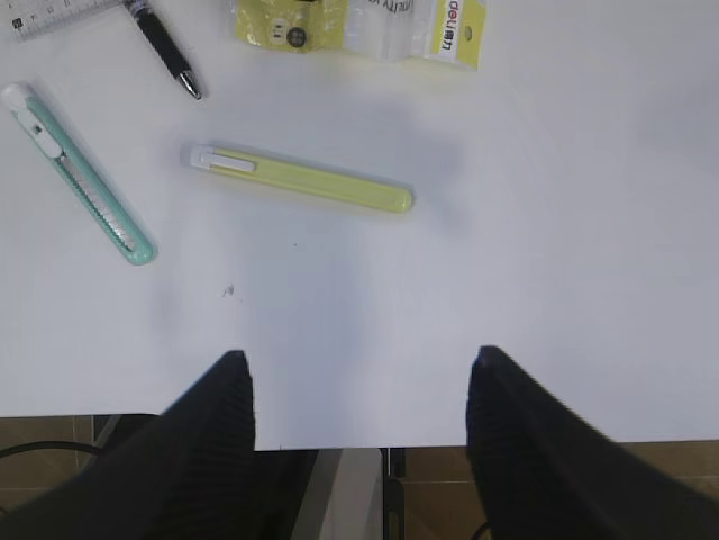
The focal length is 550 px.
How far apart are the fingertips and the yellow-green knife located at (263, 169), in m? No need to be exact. 0.21
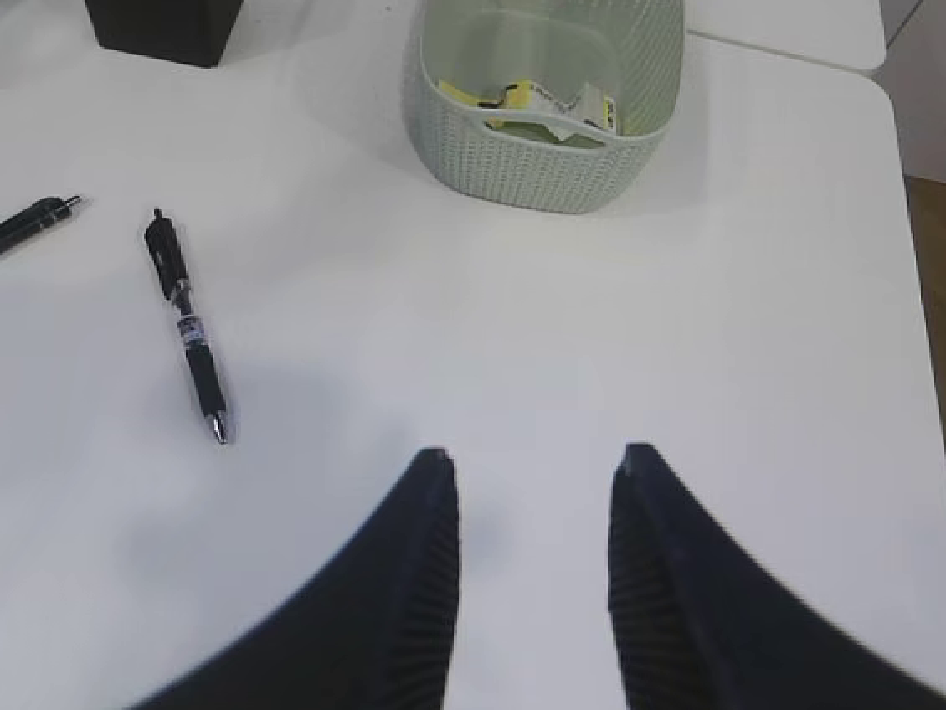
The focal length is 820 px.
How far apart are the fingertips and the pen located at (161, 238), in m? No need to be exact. 0.40
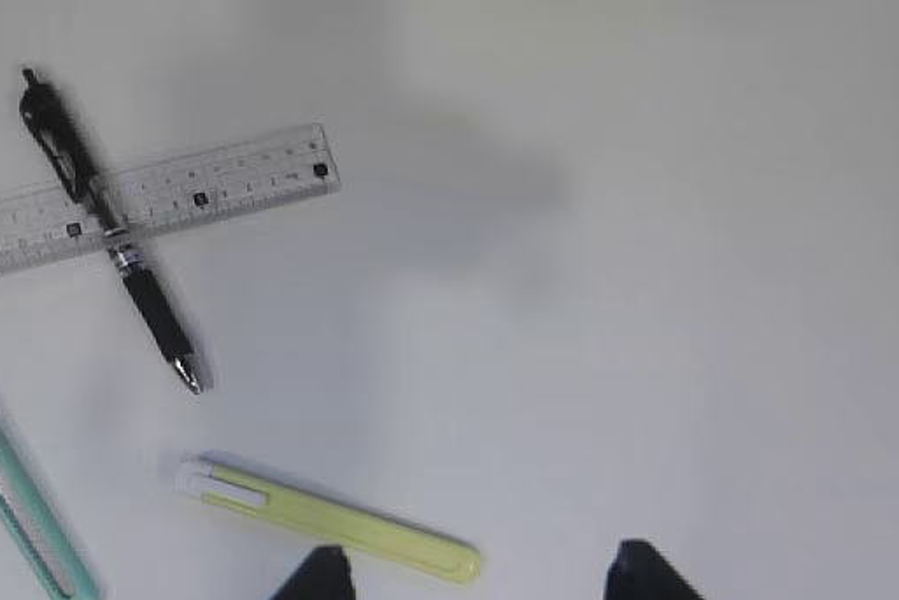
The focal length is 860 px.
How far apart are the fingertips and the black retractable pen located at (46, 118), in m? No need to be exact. 0.31
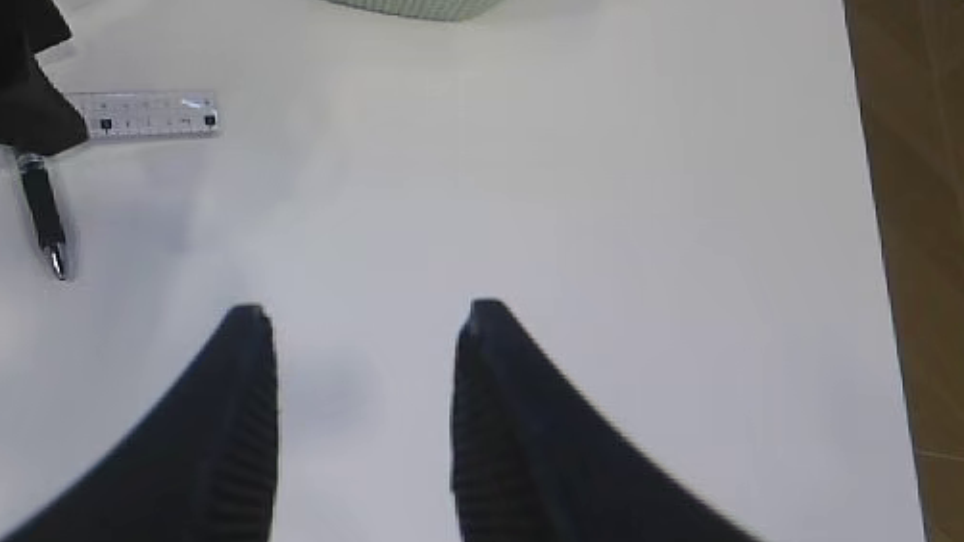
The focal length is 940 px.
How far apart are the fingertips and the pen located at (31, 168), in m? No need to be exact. 0.35
